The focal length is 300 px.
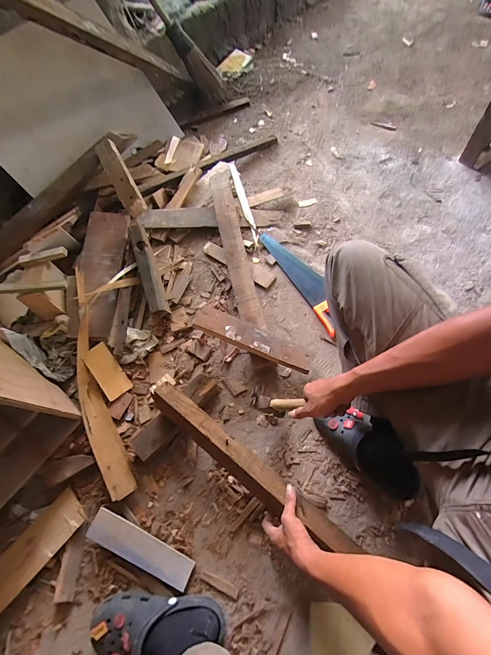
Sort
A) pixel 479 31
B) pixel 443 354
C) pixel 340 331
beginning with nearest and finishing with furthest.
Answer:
pixel 443 354
pixel 340 331
pixel 479 31

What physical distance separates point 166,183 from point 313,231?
53.4 cm

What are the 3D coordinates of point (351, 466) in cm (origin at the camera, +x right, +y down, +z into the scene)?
(23.9, 31.4, 67.7)

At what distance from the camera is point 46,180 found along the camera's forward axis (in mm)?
1040

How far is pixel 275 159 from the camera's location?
1.20 meters

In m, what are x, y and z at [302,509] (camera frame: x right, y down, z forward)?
(0.109, 0.349, 0.575)

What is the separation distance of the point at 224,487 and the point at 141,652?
0.29 m

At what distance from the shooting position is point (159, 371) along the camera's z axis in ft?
2.71

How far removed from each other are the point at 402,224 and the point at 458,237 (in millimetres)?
174

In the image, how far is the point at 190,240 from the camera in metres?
1.01

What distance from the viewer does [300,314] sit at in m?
0.86

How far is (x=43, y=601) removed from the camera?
2.109 ft

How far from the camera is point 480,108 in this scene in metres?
1.24

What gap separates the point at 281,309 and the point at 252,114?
1008 mm

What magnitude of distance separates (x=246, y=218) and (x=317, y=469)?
777 mm

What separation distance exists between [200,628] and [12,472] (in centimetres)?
54.8

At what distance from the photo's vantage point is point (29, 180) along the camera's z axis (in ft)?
3.29

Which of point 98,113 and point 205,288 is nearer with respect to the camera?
point 205,288

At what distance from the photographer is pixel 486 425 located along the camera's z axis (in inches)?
15.66

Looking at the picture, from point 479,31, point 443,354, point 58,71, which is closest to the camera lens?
point 443,354

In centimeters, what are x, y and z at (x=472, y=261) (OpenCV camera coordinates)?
(69.4, -20.1, 91.5)

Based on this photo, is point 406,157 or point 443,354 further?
point 406,157
